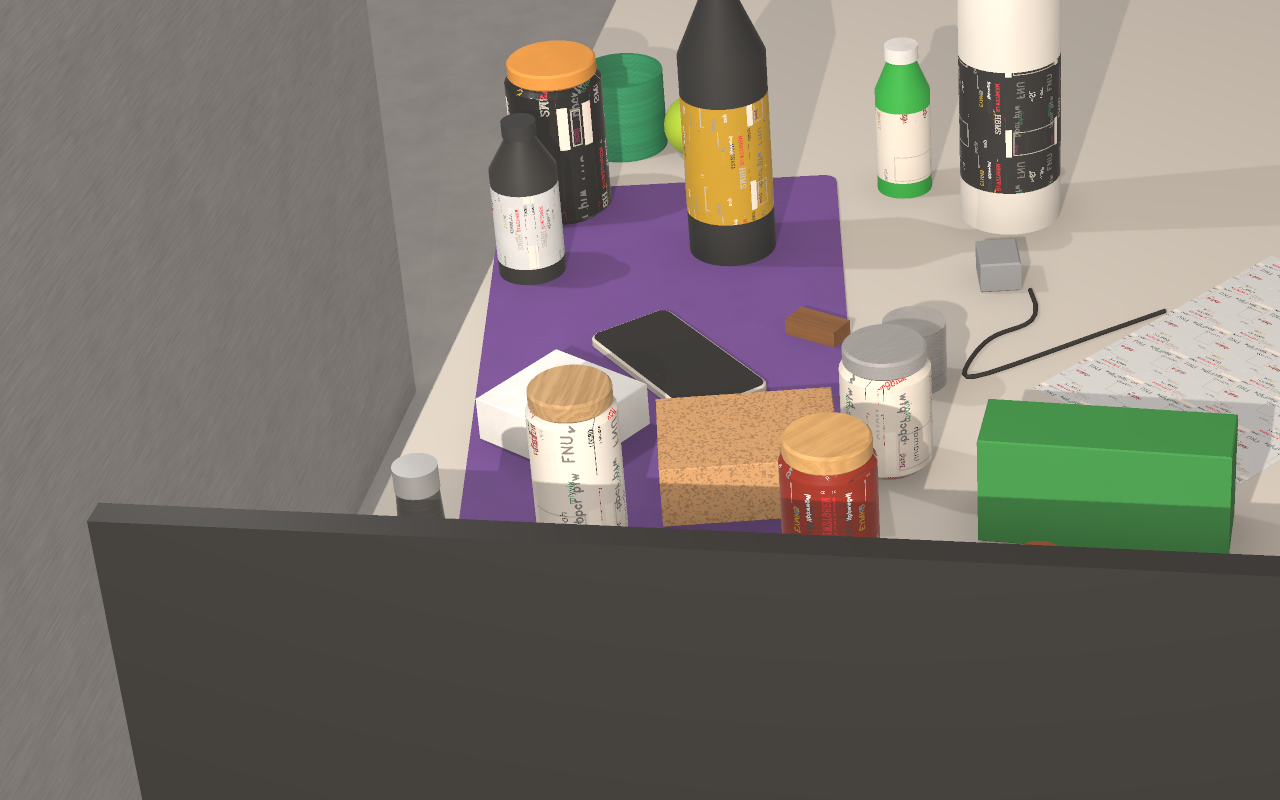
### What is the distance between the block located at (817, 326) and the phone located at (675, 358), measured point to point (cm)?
around 12 cm

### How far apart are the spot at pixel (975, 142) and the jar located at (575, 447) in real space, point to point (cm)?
around 60 cm

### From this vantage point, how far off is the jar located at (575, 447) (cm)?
around 214 cm

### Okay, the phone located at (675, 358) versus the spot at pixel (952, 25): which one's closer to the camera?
the phone located at (675, 358)

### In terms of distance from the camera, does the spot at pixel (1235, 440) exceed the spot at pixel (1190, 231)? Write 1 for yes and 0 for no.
0

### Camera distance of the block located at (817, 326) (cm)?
around 245 cm

